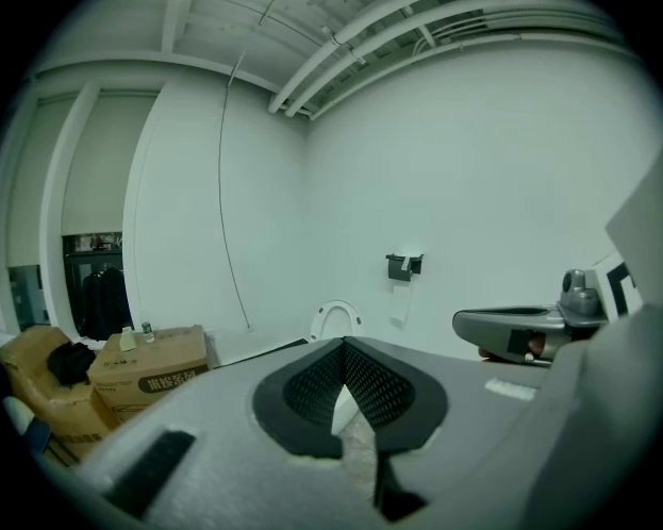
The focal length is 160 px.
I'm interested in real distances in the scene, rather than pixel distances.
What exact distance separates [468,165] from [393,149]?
0.476m

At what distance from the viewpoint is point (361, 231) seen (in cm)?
109.7

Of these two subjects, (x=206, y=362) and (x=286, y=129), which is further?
(x=286, y=129)

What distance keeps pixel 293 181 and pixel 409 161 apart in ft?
3.632

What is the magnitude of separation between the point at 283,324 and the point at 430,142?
1.908 meters

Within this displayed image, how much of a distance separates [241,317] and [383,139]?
1.794 meters

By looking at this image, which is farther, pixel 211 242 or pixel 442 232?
pixel 211 242

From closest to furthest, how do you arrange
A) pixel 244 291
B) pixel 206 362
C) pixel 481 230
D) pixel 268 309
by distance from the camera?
pixel 481 230 < pixel 206 362 < pixel 244 291 < pixel 268 309

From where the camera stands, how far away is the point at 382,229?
0.977m

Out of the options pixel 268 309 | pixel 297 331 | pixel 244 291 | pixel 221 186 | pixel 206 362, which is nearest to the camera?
pixel 206 362

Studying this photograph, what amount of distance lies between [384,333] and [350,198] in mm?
1001

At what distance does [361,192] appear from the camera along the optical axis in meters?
1.069

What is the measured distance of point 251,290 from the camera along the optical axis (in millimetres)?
1342

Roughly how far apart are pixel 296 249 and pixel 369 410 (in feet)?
5.195

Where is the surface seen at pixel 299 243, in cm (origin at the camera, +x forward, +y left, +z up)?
(161.3, 32.6, 22.3)

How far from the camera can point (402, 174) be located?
0.839m

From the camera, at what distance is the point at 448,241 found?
27.74 inches

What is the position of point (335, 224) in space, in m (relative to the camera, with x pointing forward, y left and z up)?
(1.270, -0.034, 0.332)

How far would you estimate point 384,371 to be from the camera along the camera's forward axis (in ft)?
0.232

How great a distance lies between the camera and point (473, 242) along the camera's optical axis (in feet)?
2.027

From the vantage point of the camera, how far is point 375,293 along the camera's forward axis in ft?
3.459

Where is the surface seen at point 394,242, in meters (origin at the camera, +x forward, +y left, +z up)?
(0.928, -0.381, 0.139)

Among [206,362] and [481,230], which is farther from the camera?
[206,362]
